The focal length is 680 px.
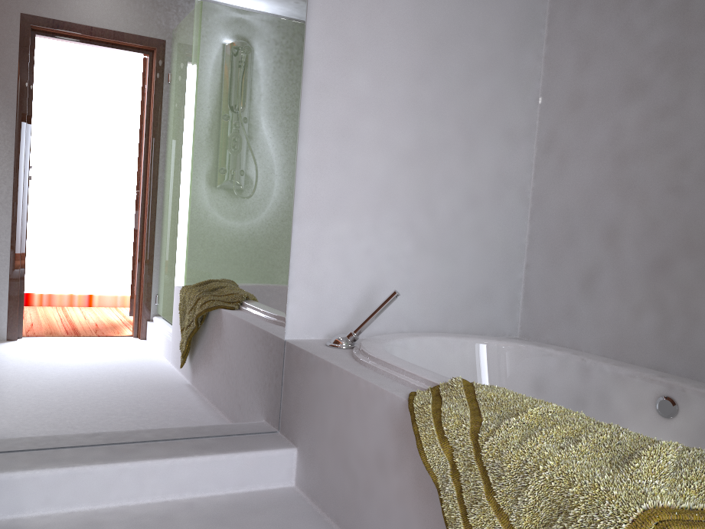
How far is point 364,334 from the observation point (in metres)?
2.50

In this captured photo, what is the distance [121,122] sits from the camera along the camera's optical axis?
6.68 feet

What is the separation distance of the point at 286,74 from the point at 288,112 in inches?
4.8

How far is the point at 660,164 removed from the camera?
2259 mm

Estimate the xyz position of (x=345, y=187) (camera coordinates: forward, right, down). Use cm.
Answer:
(242, -2, -27)

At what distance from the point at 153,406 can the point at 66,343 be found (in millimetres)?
337

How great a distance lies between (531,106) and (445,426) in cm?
174

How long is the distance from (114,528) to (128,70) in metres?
1.31

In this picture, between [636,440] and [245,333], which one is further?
[245,333]

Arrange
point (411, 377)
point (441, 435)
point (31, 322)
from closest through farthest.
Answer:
1. point (441, 435)
2. point (411, 377)
3. point (31, 322)

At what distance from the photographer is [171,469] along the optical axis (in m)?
2.03

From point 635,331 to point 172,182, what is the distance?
1.61m

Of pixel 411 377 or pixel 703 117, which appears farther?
pixel 703 117

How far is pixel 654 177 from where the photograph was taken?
228cm

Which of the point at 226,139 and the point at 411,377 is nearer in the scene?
the point at 411,377

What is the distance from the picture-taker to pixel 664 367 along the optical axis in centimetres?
221

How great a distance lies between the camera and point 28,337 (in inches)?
77.4

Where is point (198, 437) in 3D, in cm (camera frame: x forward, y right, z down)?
(224, -51, 57)

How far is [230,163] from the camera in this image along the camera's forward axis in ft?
7.21

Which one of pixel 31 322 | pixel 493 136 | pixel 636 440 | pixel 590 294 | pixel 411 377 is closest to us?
pixel 636 440

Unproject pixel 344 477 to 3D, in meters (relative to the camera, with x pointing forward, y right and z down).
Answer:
(1.91, -0.02, 0.60)

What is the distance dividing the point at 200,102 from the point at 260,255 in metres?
0.53

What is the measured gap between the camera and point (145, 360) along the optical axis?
2125 millimetres
